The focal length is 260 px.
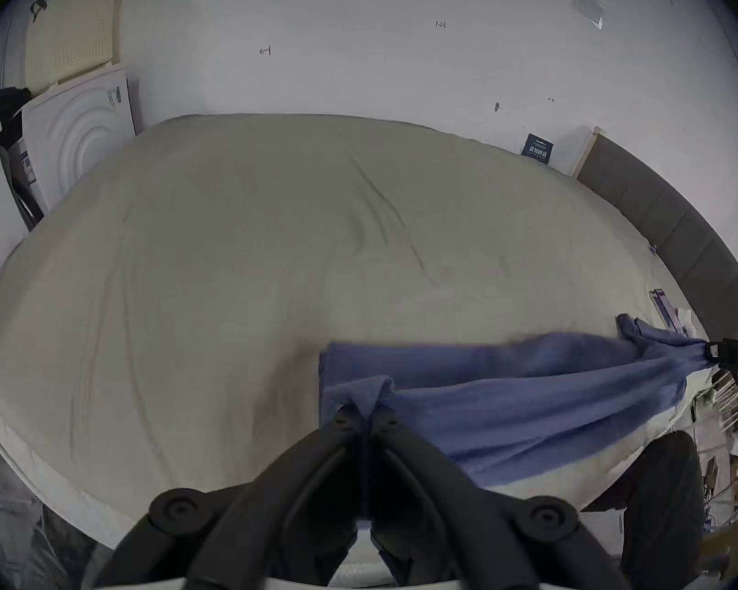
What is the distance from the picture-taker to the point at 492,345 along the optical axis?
0.251 meters

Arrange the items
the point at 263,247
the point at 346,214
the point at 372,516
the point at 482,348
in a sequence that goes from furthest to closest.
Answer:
the point at 346,214 → the point at 263,247 → the point at 482,348 → the point at 372,516

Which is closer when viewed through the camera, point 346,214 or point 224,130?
point 346,214

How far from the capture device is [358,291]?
0.873 ft

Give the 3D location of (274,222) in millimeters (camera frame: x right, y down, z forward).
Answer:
(-122, -94, 317)

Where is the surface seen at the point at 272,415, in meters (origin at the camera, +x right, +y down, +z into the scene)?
(-0.075, 0.093, 0.179)

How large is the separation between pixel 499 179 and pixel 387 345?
2.039 ft

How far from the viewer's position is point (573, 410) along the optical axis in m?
0.169

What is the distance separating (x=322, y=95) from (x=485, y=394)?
3.624 feet

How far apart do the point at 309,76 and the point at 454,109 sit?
0.603m

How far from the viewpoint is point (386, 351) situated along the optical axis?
0.224 meters

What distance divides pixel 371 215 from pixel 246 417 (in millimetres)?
295

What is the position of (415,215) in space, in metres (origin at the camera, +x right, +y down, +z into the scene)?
(0.069, -0.119, 0.376)

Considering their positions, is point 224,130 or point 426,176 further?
point 224,130

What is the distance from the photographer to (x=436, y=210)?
403 millimetres

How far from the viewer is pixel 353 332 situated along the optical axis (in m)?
0.236

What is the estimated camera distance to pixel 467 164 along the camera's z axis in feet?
2.074

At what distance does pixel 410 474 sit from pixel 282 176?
0.457 m

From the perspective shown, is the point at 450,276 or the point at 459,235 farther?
the point at 459,235

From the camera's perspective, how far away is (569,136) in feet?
3.011

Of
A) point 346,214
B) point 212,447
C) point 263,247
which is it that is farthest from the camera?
point 346,214

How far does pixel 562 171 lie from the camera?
1.062m

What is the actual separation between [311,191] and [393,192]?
0.135m
